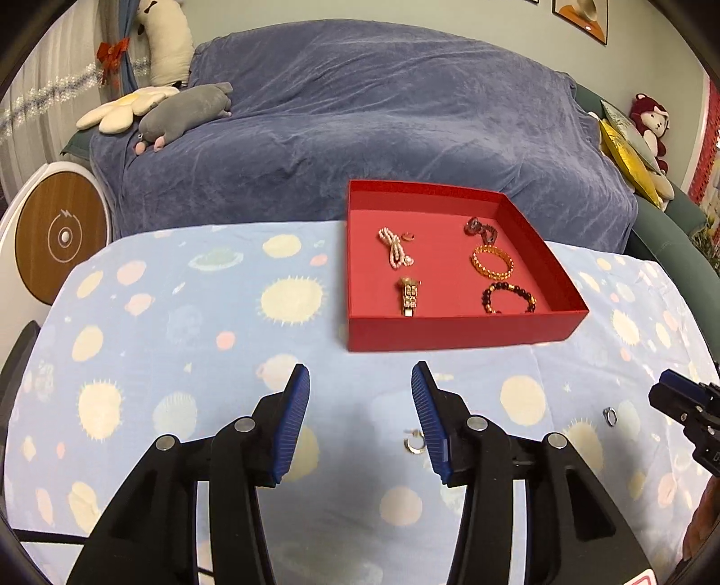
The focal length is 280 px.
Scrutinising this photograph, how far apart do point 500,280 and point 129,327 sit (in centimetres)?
43.6

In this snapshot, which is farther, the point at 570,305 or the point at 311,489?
the point at 570,305

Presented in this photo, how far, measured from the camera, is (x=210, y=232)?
35.0 cm

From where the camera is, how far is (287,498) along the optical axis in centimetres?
15.2

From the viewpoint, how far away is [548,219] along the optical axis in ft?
2.527

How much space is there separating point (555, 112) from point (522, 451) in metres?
1.569

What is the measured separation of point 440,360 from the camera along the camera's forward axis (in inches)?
9.24

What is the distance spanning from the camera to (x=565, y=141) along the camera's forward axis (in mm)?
853

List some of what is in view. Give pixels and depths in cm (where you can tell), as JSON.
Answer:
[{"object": "red tray", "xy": [458, 332], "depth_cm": 22.1}, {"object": "pearl strand", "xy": [395, 248]}, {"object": "desk", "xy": [180, 315], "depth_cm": 25.0}, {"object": "dark bead bracelet", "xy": [508, 299]}, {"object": "amber bead bracelet", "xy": [492, 262]}]

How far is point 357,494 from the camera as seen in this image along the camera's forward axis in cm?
15.8

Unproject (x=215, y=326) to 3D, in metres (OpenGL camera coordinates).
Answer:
(-0.143, -0.023, -0.245)

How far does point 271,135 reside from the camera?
2.298 feet

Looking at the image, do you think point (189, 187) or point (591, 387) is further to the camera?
point (189, 187)

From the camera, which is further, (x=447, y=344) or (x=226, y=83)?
(x=226, y=83)

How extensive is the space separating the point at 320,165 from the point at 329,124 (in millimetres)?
184

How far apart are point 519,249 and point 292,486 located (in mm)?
384

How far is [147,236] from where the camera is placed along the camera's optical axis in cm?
34.5

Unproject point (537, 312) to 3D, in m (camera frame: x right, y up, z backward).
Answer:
(0.151, -0.009, -0.208)
